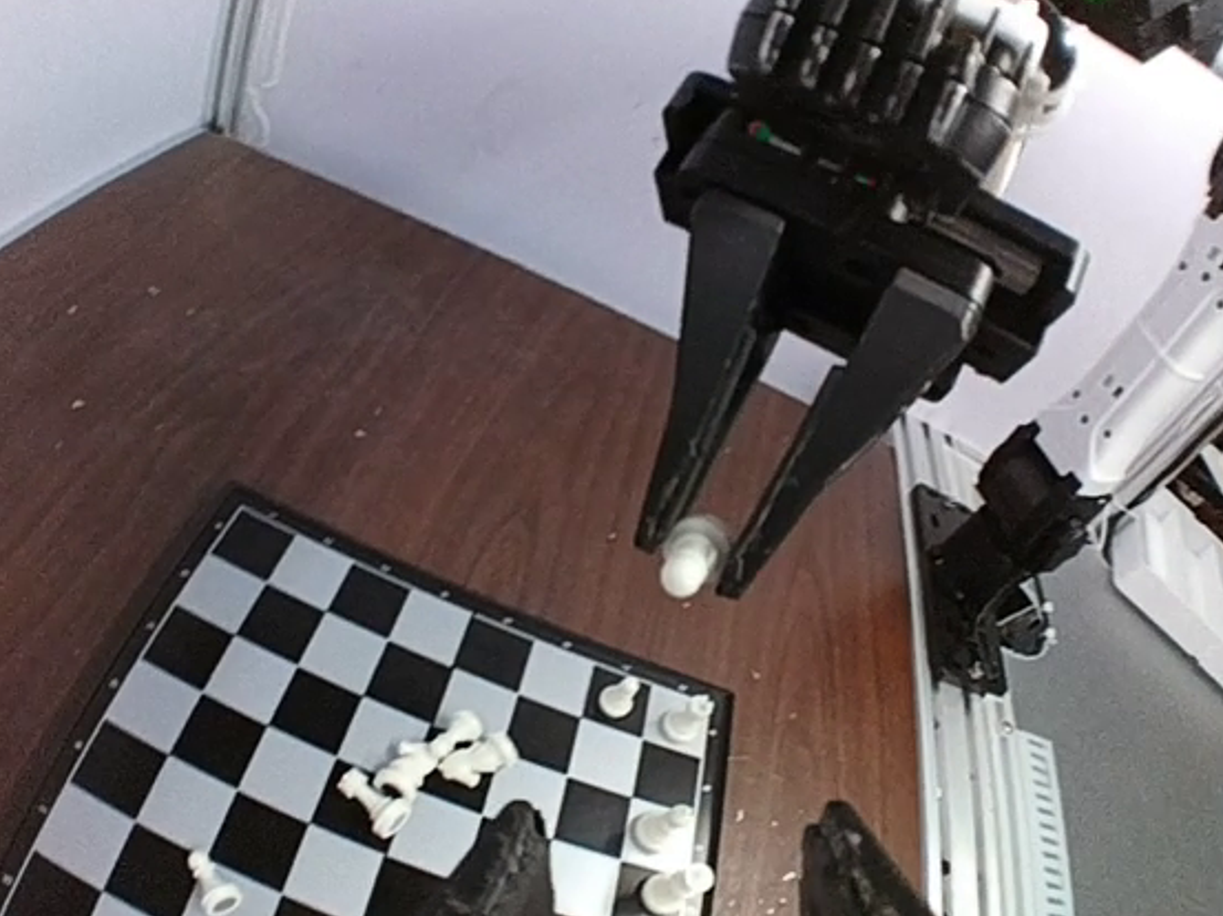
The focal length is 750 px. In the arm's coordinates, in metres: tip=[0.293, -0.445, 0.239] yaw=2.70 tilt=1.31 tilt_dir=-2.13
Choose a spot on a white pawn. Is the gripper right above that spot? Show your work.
White pawn: at (220, 894)
Spot straight below the gripper: below the image
Error right in the image ~ -0.092 m
Error up in the image ~ 0.010 m
Image right, in the arm's axes = (cos(yaw), sin(yaw)) = (cos(2.70), sin(2.70)) = (-0.904, 0.427)
Image up, in the arm's axes = (-sin(yaw), cos(yaw)) = (-0.427, -0.904)
Move = error right * image right + error up * image up = -0.092 * (-0.904, 0.427) + 0.010 * (-0.427, -0.904) = (0.079, -0.048) m
New position = tip + move = (0.293, -0.445) + (0.079, -0.048) = (0.372, -0.493) m
Distance to move = sqrt(0.079**2 + (-0.048)**2) = 0.092 m
Lined up (within 0.02 m)? 0.092 >= 0.02, so no
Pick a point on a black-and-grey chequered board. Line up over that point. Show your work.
Black-and-grey chequered board: at (293, 651)
Spot straight below the gripper: below the image
Error right in the image ~ -0.096 m
Error up in the image ~ 0.124 m
Image right, in the arm's axes = (cos(yaw), sin(yaw)) = (cos(2.70), sin(2.70)) = (-0.904, 0.427)
Image up, in the arm's axes = (-sin(yaw), cos(yaw)) = (-0.427, -0.904)
Move = error right * image right + error up * image up = -0.096 * (-0.904, 0.427) + 0.124 * (-0.427, -0.904) = (0.034, -0.153) m
New position = tip + move = (0.293, -0.445) + (0.034, -0.153) = (0.327, -0.598) m
Distance to move = sqrt(0.034**2 + (-0.153)**2) = 0.157 m
Lined up before the move (within 0.02 m)? 0.157 >= 0.02, so no
